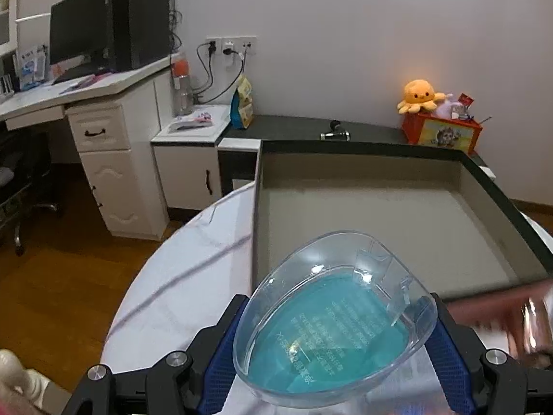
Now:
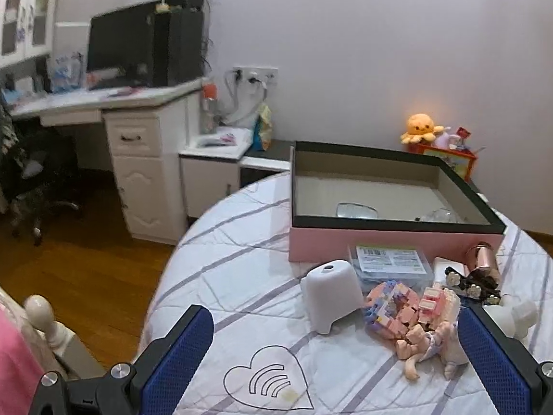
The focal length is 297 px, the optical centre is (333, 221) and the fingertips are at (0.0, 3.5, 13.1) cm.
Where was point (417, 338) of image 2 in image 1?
out of view
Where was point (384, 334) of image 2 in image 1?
out of view
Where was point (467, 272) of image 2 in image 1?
[512, 349]
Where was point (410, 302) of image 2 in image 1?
out of view
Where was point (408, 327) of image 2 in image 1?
out of view
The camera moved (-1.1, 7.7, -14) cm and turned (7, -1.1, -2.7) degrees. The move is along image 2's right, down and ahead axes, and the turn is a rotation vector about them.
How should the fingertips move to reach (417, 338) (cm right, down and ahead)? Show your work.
Match in image 1: out of view, so can't triangulate
Estimated depth ~ 22.7 cm
Right of the camera ~ 7.0 cm
Down from the camera ~ 9.7 cm
Offset = (right, down, depth) - fingertips = (7.0, 9.7, 22.7) - (0.0, 3.5, 13.1) = (7.0, 6.2, 9.6) cm
If I closed now, would that point be between the fingertips? no
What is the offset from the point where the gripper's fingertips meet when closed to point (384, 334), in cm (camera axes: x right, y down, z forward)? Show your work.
Match in image 1: out of view, so can't triangulate
Estimated depth ~ 24.9 cm
Right of the camera ~ 4.6 cm
Down from the camera ~ 10.1 cm
Offset = (right, down, depth) - fingertips = (4.6, 10.1, 24.9) - (0.0, 3.5, 13.1) = (4.6, 6.6, 11.8) cm
If I closed now, would that point be between the fingertips? no
